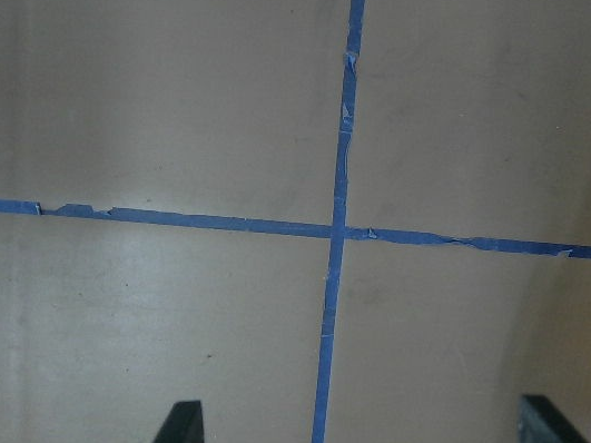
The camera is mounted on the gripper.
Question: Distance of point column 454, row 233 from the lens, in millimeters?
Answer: Around 393 mm.

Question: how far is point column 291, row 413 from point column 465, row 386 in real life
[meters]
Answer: Best guess: 0.144 m.

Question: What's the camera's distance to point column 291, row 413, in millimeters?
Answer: 421 mm or so.

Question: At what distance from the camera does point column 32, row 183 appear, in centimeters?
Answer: Somewhere near 40.3 cm.

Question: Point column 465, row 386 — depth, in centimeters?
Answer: Looks like 41.1 cm.

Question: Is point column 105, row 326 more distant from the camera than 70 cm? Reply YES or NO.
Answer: NO

